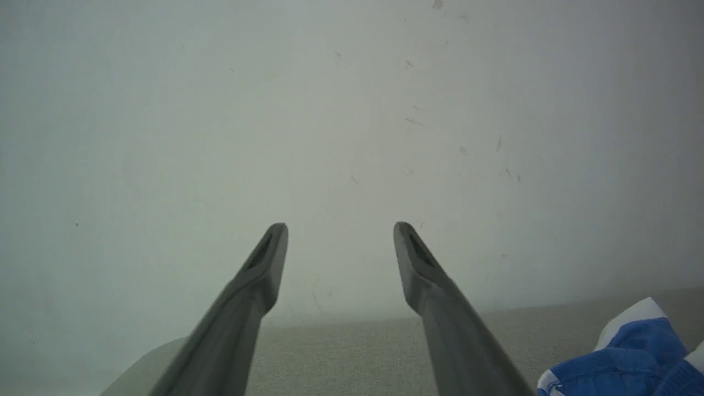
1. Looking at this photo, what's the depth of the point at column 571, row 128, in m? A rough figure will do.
Somewhere near 0.46 m.
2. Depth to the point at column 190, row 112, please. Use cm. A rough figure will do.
The depth is 49 cm.
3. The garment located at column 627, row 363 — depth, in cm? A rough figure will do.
The camera is 20 cm from the garment located at column 627, row 363.
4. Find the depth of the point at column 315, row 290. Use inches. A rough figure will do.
Estimated at 23 in.
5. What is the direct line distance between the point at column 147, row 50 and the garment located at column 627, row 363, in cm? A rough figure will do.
76 cm
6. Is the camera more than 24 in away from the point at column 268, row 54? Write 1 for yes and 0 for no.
0
